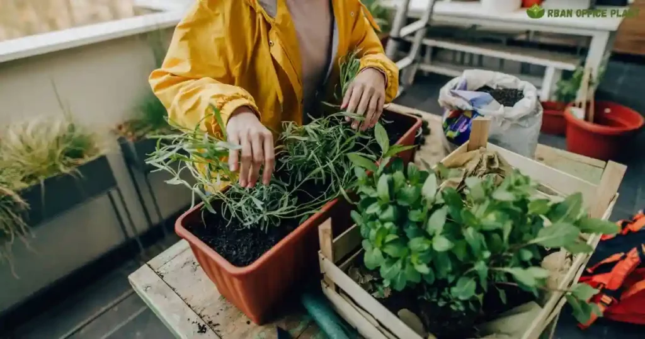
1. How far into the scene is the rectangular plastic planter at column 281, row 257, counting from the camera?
31.3 inches.
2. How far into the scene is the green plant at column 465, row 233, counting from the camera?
24.9 inches.
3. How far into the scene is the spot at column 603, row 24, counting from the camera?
86.3 inches.
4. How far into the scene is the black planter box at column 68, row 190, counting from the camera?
62.2 inches.
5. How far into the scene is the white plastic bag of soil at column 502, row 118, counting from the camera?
57.5 inches.
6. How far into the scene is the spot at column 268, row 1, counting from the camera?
38.3 inches.
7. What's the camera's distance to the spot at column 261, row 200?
33.6 inches.
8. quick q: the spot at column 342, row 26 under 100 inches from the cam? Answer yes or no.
Yes.
